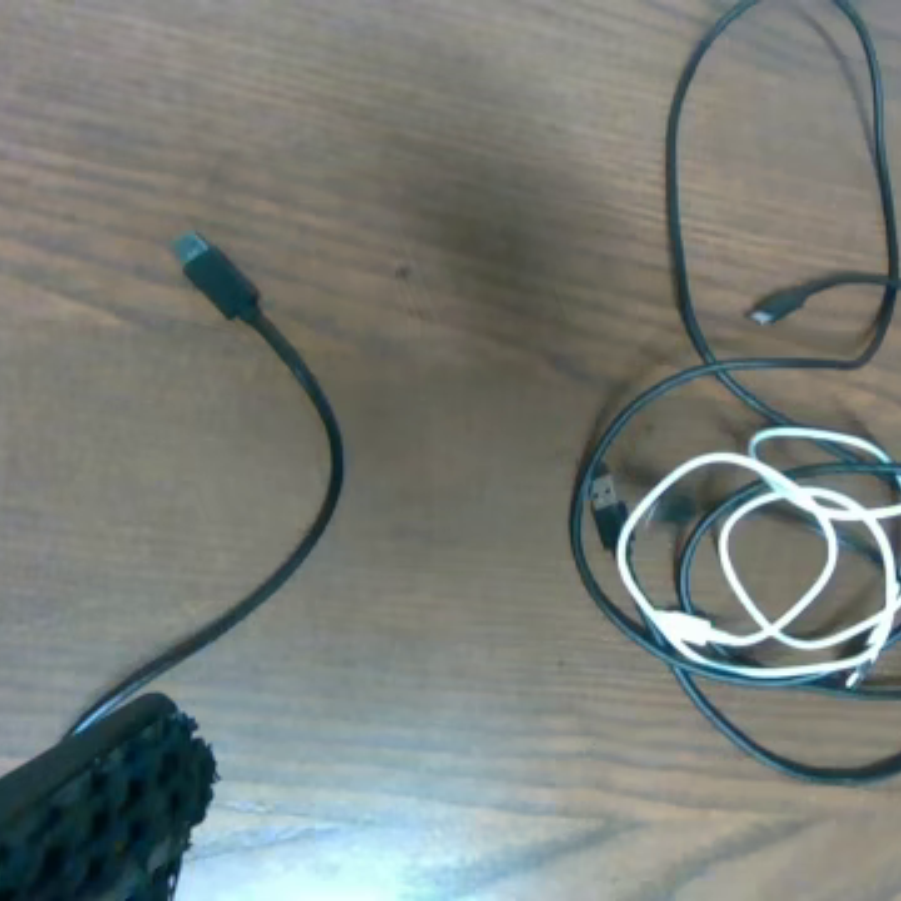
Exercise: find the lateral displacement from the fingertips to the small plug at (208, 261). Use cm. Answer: Left 14.1 cm.
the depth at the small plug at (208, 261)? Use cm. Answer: ~32.2 cm.
